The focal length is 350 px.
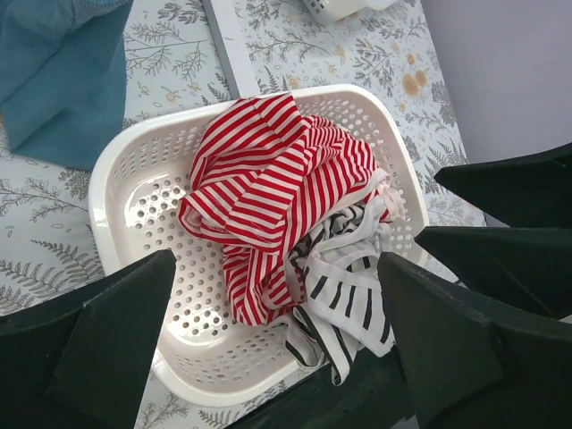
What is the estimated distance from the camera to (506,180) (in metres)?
0.26

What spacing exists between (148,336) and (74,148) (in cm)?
25.8

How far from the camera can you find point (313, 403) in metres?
0.41

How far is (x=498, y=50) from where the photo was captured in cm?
62.8

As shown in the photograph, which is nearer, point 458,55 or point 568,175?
point 568,175

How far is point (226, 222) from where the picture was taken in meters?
0.29

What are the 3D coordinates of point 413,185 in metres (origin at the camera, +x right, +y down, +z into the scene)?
(0.166, -0.040, 0.432)

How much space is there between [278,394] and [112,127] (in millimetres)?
331

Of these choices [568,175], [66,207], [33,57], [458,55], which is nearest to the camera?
[568,175]

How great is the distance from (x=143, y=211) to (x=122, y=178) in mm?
42

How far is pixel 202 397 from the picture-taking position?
261mm

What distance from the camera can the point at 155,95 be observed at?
14.47 inches

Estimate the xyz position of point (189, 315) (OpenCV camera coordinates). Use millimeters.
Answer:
(-90, 98, 350)

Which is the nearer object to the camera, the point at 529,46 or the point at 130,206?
the point at 130,206

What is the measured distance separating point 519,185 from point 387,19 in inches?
18.53

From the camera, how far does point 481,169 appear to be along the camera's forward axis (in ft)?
0.86

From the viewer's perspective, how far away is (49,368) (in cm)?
7.0

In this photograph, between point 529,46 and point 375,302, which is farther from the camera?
point 529,46

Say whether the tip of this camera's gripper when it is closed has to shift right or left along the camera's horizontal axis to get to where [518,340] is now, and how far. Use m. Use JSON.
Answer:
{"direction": "right", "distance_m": 0.046}

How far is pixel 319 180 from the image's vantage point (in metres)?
0.36

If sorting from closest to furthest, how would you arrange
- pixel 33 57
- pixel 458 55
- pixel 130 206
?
pixel 33 57
pixel 130 206
pixel 458 55

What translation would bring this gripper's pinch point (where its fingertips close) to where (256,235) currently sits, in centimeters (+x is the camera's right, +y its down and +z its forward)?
(-1.7, -0.3, 14.5)

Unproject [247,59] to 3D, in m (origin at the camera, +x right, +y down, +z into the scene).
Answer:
(-0.038, -0.187, 0.412)

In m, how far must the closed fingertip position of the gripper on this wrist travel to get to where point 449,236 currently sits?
0.12

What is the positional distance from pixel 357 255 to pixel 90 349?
0.827 feet

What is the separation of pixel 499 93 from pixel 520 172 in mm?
496

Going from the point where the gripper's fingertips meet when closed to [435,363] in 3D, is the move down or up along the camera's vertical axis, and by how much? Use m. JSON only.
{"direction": "down", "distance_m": 0.023}
